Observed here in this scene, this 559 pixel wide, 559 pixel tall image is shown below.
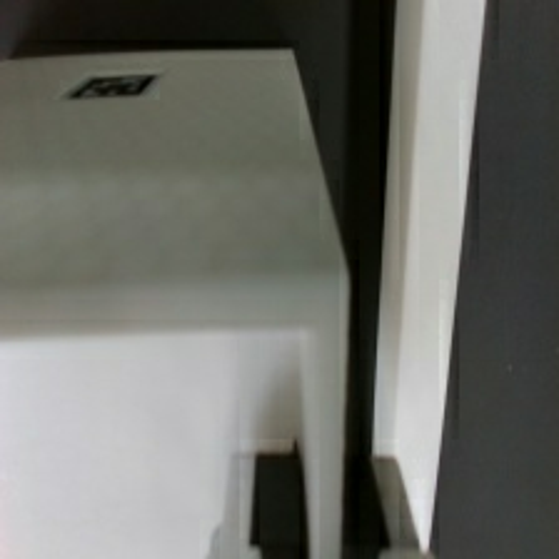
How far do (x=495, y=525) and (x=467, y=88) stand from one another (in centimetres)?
15.4

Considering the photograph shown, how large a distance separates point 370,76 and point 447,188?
42 mm

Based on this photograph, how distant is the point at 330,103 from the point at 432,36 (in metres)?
0.045

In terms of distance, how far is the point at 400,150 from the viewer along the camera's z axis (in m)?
0.152

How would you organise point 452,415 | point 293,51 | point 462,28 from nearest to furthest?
point 462,28
point 293,51
point 452,415

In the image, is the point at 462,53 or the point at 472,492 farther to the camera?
the point at 472,492

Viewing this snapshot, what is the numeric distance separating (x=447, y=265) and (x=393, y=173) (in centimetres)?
3.1

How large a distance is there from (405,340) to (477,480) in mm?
93

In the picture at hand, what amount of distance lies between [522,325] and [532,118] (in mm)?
57

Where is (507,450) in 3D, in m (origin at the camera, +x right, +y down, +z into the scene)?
(0.118, 0.052, 0.208)

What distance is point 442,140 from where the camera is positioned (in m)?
0.137

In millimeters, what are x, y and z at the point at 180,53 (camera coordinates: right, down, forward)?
(-41, -49, 156)

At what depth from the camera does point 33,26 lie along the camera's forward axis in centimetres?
15.3

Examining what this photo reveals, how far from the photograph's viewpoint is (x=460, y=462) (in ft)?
0.686

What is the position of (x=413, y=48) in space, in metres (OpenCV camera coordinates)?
(0.045, -0.045, 0.138)

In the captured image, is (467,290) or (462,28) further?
(467,290)

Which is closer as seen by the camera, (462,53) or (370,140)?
(462,53)

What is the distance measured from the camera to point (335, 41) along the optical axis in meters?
0.158

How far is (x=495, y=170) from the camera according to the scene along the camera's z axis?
173mm

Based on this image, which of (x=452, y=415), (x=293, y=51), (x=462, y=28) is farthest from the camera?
(x=452, y=415)

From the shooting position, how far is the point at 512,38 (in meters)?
0.160

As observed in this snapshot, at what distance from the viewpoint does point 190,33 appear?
15.5cm

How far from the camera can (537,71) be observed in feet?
0.537
